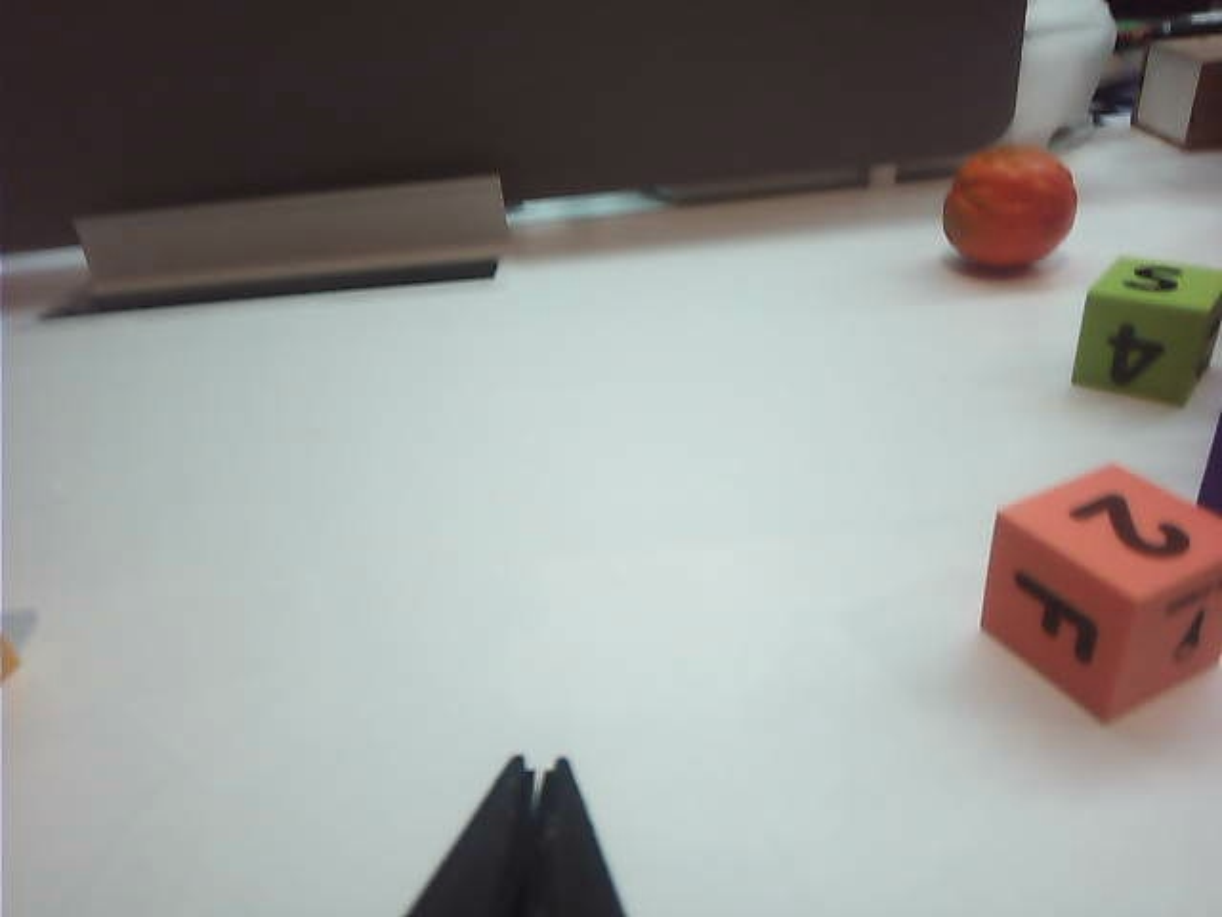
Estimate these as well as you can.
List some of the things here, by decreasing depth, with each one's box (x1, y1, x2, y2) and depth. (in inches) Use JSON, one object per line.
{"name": "brown box", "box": [1134, 34, 1222, 149], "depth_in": 28.9}
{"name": "black monitor", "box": [0, 0, 1025, 250], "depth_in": 27.9}
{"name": "orange fruit", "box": [943, 145, 1077, 267], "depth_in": 20.5}
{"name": "green cube", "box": [1073, 256, 1222, 405], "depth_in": 15.5}
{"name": "red cube", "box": [981, 466, 1222, 720], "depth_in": 9.6}

